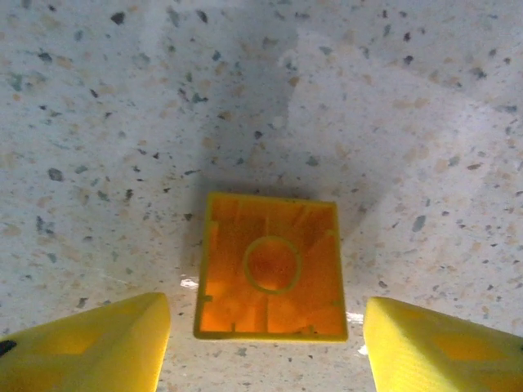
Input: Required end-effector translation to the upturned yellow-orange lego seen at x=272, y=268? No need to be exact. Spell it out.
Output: zero centimetres right, then two centimetres up, then zero centimetres back
